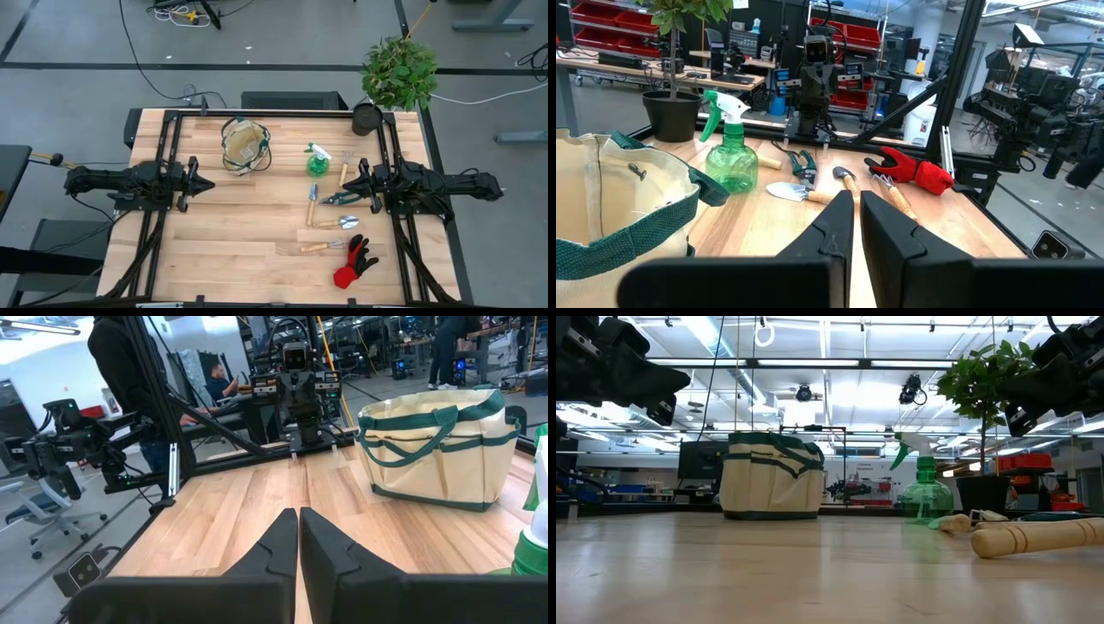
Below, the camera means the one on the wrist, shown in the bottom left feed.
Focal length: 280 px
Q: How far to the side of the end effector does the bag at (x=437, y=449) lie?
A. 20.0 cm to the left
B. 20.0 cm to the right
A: B. 20.0 cm to the right
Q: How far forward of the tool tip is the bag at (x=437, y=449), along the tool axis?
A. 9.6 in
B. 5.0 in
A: A. 9.6 in
